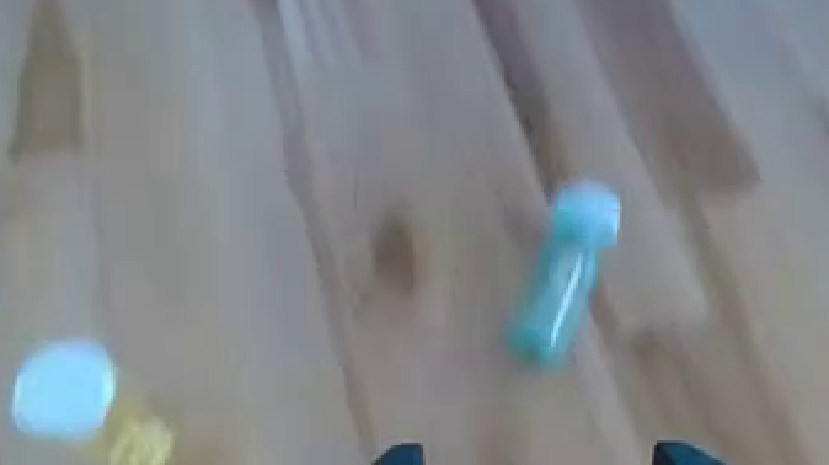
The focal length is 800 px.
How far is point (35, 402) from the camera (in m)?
0.22
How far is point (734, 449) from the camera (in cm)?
27.6
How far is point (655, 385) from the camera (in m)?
0.29
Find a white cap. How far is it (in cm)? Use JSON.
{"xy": [62, 387], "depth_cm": 22.3}
